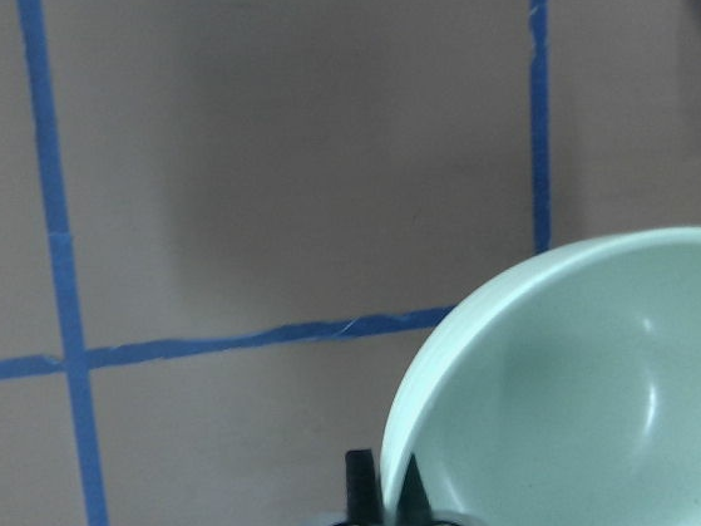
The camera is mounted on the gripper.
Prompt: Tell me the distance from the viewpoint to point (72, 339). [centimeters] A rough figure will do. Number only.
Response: 28

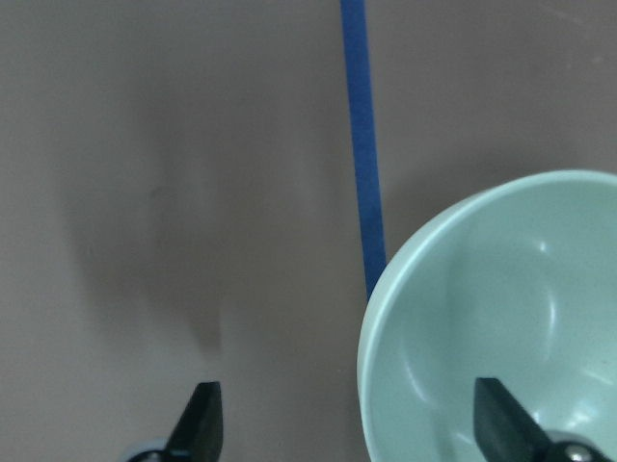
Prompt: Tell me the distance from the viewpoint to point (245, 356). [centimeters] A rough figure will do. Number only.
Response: 19

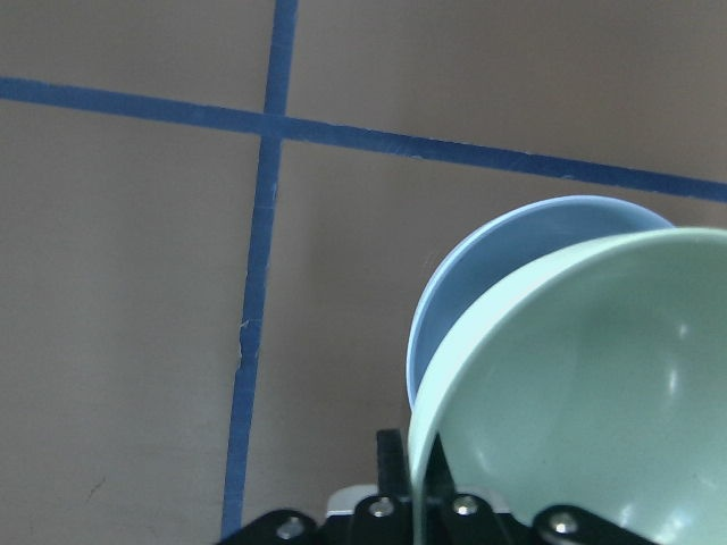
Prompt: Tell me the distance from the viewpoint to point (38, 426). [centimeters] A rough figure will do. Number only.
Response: 26

